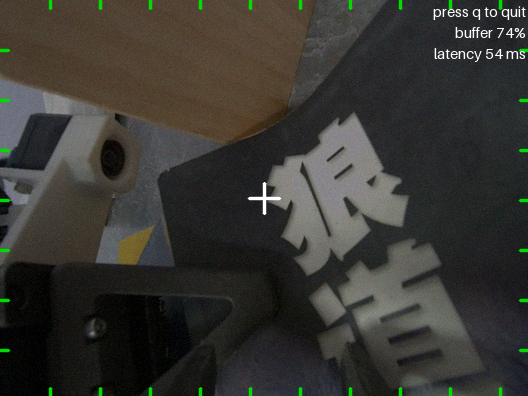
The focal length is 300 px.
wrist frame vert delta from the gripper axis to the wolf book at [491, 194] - up 4.8 cm
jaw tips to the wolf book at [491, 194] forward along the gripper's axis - 1.5 cm
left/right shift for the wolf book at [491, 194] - right 6.4 cm
